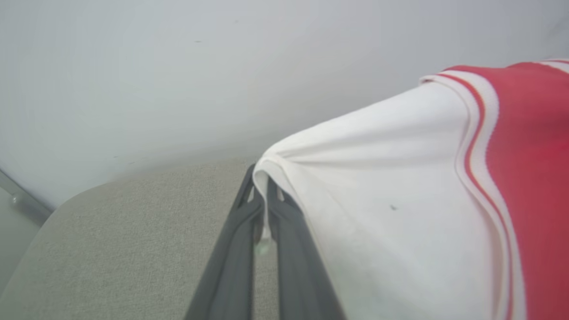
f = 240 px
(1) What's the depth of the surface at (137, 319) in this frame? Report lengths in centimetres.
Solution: 24.0 centimetres
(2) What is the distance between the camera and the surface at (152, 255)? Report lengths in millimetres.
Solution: 291 millimetres
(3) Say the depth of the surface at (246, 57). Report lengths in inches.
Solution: 17.9 inches
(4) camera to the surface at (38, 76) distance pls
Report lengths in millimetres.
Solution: 413 millimetres
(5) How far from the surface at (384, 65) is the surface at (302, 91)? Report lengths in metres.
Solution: 0.183 metres
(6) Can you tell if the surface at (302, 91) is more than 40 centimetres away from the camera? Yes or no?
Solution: yes
